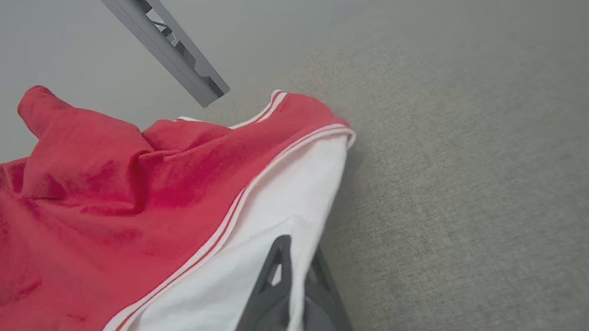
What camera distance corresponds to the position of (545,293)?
0.322ft

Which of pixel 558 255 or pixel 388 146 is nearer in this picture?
pixel 558 255

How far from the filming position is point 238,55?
0.602m

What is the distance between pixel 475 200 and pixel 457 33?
13.5 cm

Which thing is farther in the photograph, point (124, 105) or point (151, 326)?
point (124, 105)

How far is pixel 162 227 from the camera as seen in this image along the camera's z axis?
18.0 centimetres

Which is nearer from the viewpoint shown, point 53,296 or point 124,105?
point 53,296

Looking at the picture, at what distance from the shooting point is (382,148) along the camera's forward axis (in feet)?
0.570

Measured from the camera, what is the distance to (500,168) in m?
0.133

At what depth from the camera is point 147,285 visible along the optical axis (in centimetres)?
15.9

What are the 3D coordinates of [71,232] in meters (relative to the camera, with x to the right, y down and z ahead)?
(-0.153, 0.046, 0.211)

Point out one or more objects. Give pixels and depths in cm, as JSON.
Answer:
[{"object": "garment", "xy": [136, 216], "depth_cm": 19.5}]

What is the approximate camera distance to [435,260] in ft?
0.398

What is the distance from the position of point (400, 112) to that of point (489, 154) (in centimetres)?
5.8

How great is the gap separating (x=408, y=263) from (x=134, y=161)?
16.6 cm

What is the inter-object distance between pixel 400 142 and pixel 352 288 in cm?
8.2

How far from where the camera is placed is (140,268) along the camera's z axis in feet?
0.571

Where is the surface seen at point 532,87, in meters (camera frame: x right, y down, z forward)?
(0.114, -0.037, 0.154)
